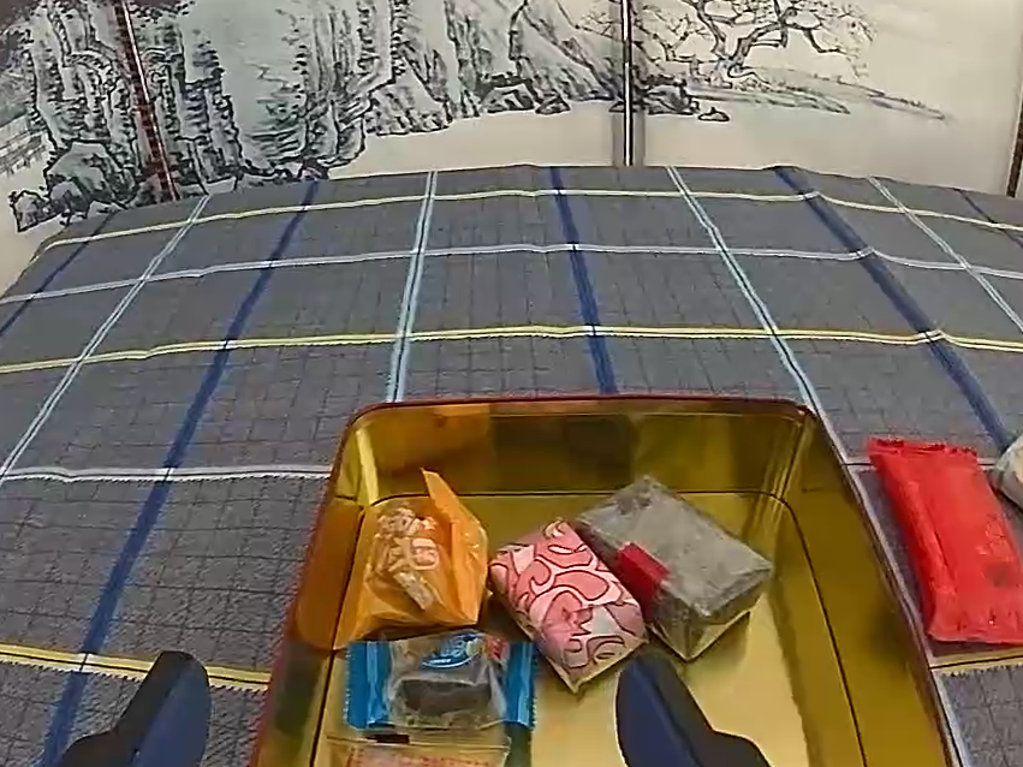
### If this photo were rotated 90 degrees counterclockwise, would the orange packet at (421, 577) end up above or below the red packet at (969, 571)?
Below.

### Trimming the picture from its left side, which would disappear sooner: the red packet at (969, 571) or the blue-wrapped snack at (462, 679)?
The blue-wrapped snack.

